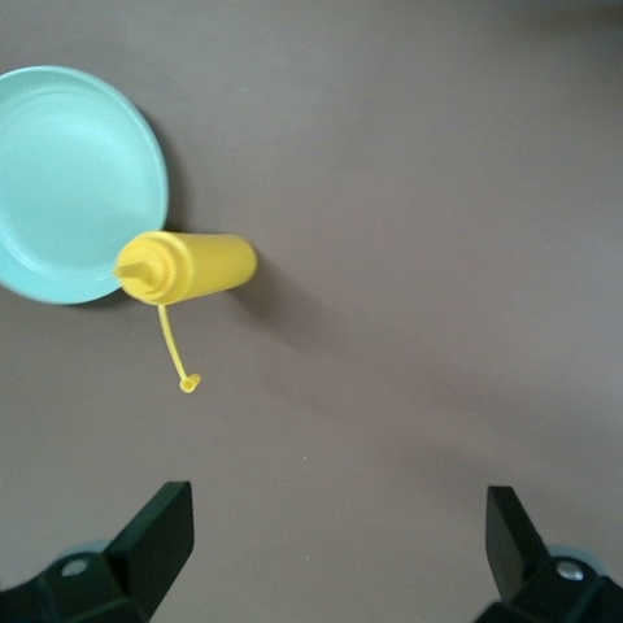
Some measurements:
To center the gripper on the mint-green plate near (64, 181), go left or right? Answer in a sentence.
To line up with the mint-green plate near (64, 181), the gripper must shift left.
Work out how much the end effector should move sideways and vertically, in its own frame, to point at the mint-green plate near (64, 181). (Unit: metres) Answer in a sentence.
The alignment correction needed for the mint-green plate near (64, 181) in the end effector's frame is 0.267 metres to the left and 0.145 metres up.
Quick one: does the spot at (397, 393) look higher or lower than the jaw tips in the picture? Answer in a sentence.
The spot at (397, 393) is higher in the picture.
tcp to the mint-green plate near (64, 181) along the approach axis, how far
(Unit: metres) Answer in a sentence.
The forward distance from the fingertips along the gripper's pointing direction to the mint-green plate near (64, 181) is 0.303 metres.
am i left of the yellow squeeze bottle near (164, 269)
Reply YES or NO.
NO
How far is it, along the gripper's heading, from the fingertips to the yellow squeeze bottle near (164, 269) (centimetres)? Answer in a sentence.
Along the gripper's pointing direction, the yellow squeeze bottle near (164, 269) lies ahead of the fingertips by 15.2 centimetres.
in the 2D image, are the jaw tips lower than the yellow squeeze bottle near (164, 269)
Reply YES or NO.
YES.
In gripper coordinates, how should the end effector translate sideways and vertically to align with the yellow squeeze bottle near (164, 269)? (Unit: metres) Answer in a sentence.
To center the yellow squeeze bottle near (164, 269) on the tool axis, the gripper moves 0.118 metres to the left and 0.070 metres up.
